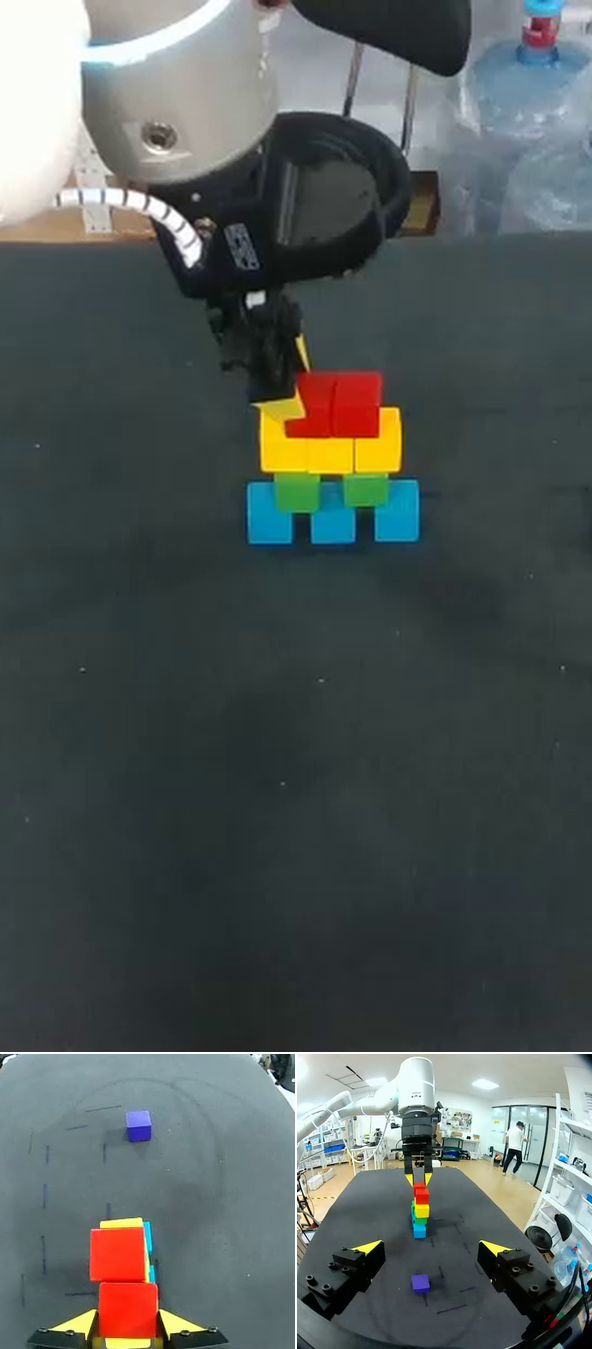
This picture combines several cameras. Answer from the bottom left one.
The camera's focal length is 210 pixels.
- Quick check: the red cube at <128, 1306> wider than 7cm? Answer yes or no.
= No.
- Tell me the distance from the viewpoint to the red cube at <128, 1306>. Measure in centimetres. Just the number.
= 10.1
